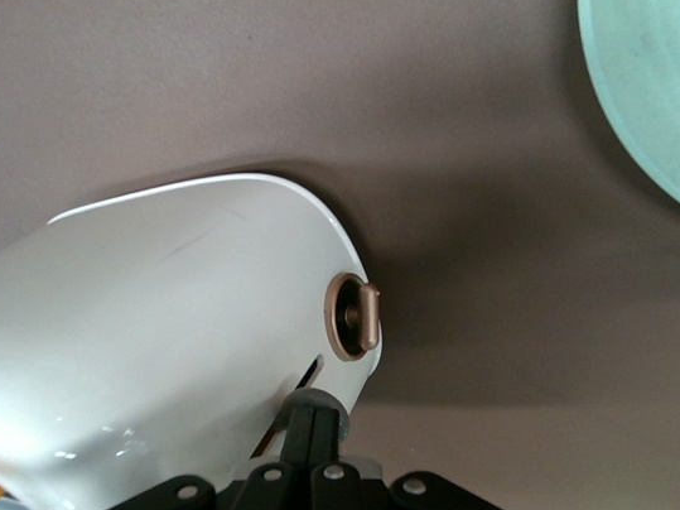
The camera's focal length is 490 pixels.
Along the camera's viewing axis, the spot at (239, 477) is 4.7 inches out.
Behind the spot at (293, 395), at a greater camera distance, sits the toaster button @ (369, 317), by 1.8 inches.
The distance from the spot at (208, 87) to the toaster button @ (369, 317) is 5.3 inches.
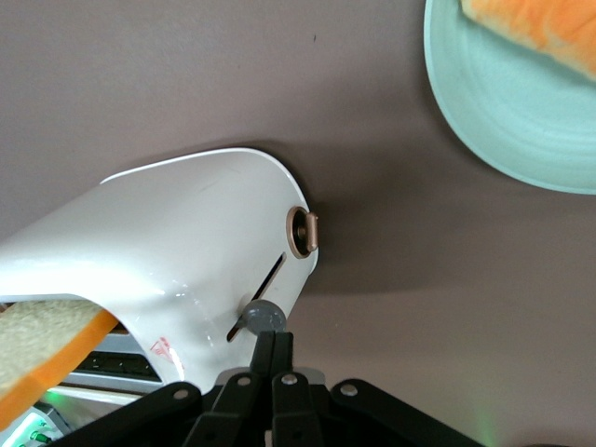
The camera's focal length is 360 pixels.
Along the camera's viewing axis, the spot at (192, 423) is 3.6 inches out.
Behind the round brown knob @ (304, 231), at a greater camera distance, sits the spot at (299, 345), by 5.5 inches.
The distance from the round brown knob @ (304, 231) to the spot at (405, 326) is 6.1 inches.
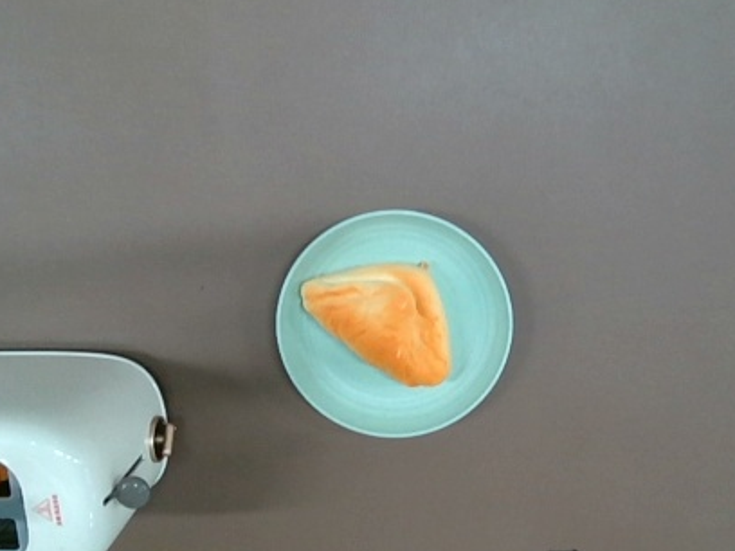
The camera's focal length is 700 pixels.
Along the camera's viewing axis, the plate @ (483, 371) is 23.8 inches out.
The distance from the spot at (427, 280) to the plate @ (483, 371) is 3.9 inches.
